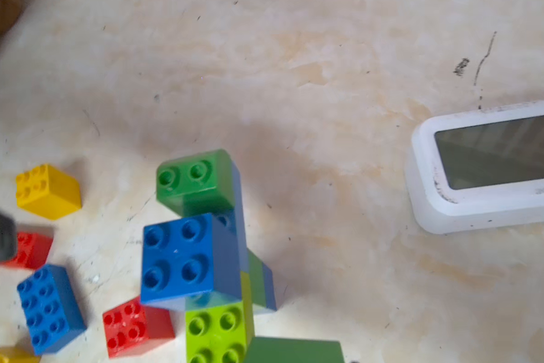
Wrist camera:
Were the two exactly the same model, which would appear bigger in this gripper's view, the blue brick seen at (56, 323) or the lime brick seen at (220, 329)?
the lime brick
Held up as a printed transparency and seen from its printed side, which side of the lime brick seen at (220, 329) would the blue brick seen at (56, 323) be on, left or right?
left
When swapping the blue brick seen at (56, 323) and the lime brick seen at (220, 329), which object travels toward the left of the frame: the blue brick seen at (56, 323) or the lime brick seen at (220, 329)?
the lime brick
